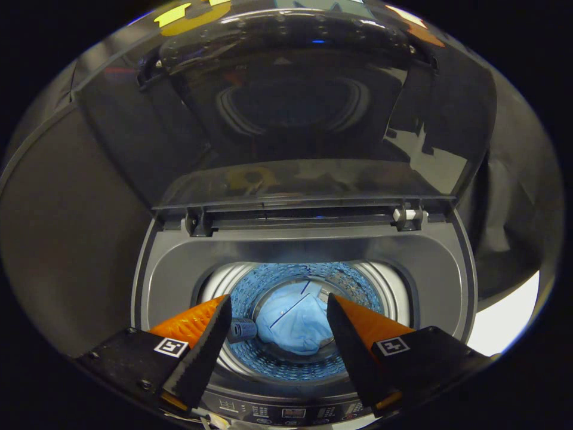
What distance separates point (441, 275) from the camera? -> around 14.3 centimeters
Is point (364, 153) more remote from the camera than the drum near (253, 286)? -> no
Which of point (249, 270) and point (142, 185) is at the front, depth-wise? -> point (142, 185)
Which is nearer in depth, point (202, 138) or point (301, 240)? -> point (202, 138)
